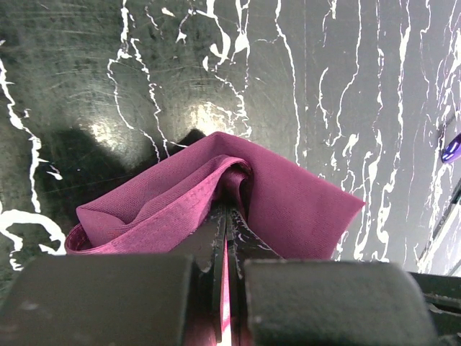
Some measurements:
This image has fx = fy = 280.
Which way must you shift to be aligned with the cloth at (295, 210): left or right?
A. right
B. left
A.
